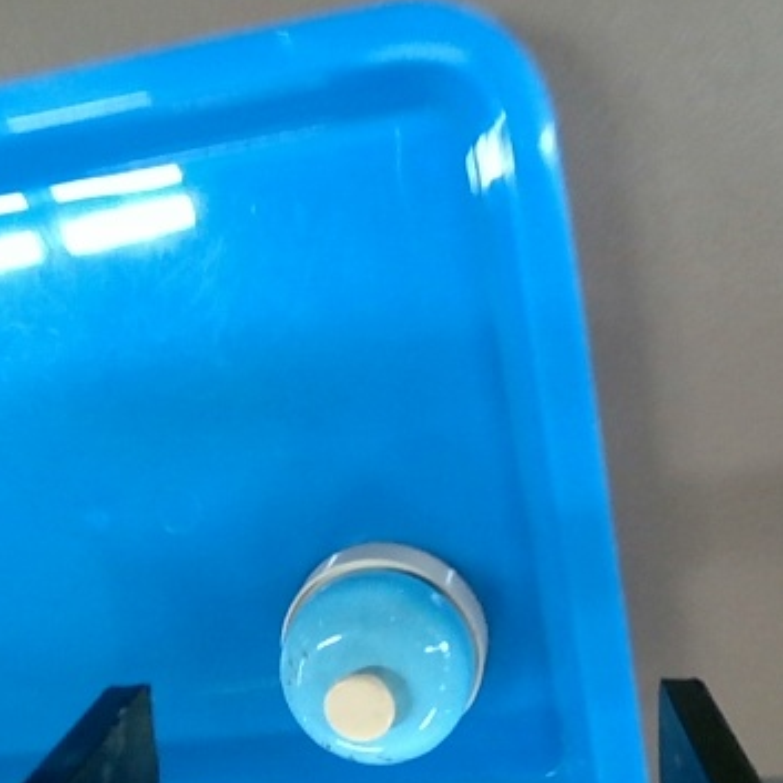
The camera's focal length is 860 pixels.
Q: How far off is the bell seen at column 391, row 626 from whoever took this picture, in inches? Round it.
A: 10 in or so.
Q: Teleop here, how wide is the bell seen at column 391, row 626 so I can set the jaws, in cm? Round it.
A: Close to 6 cm.
